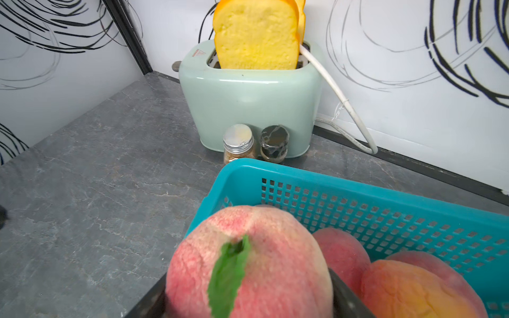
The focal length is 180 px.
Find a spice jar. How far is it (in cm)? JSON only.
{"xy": [237, 138], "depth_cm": 24.1}
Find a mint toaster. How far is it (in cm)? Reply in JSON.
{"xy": [260, 98], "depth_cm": 25.0}
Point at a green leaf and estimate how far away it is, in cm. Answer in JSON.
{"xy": [228, 273], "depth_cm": 6.7}
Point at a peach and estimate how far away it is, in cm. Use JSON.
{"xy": [287, 285], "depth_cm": 6.3}
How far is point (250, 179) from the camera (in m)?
0.24
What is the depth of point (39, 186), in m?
0.37
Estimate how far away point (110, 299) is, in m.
0.25
